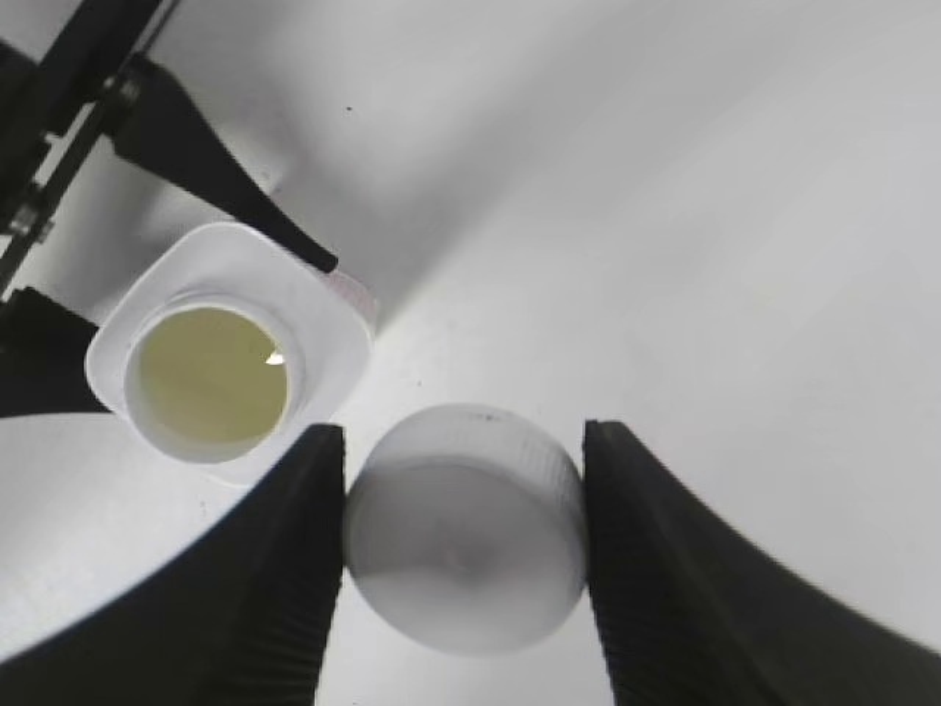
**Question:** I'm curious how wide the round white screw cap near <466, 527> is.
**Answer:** 1.5 inches

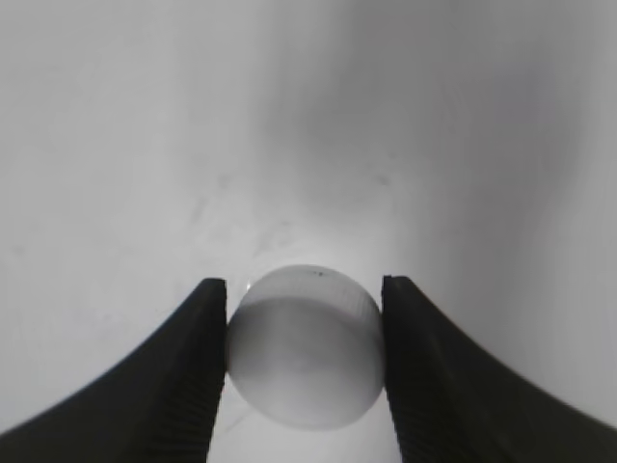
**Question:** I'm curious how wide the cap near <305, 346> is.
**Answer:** 1.4 inches

